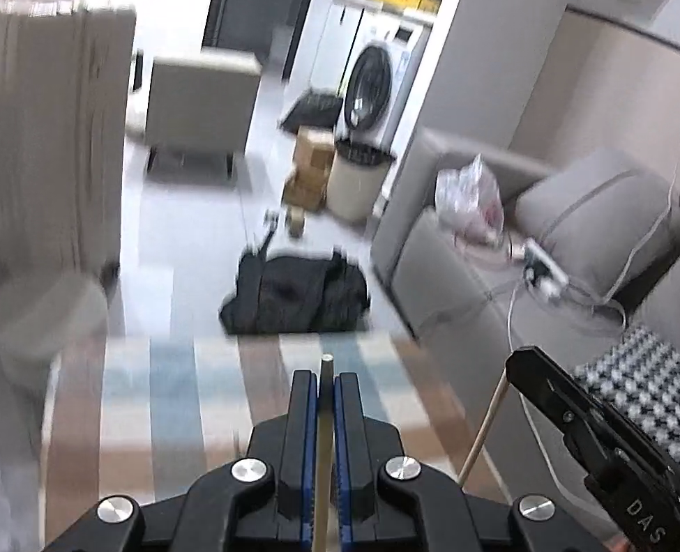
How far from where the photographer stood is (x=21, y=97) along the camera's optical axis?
0.582m

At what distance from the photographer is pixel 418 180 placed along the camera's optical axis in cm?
120.8

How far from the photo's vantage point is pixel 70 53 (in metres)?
0.610

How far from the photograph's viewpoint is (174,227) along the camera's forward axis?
4.515 ft

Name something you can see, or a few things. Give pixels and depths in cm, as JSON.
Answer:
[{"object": "striped blue-and-tan cloth", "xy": [197, 385], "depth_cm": 52.5}, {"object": "grey sofa", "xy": [588, 223], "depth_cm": 102.8}, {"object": "white front-loading washing machine", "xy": [379, 86], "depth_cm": 187.9}, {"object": "white ribbed radiator", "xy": [44, 126], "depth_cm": 65.8}]

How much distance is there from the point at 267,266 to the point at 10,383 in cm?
77.5

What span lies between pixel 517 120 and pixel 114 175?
1.674 meters

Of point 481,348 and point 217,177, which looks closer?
point 481,348

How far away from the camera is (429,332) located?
1134 millimetres

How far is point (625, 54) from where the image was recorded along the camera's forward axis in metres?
1.181

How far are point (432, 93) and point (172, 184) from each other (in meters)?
1.096

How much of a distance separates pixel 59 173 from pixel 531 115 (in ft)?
5.919

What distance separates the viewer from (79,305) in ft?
2.488

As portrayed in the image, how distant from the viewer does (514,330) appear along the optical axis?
2.791 feet

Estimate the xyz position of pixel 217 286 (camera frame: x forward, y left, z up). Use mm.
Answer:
(1207, 353, -31)

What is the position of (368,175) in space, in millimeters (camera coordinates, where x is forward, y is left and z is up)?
(1583, -108, 374)

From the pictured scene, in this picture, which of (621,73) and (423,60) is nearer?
(621,73)
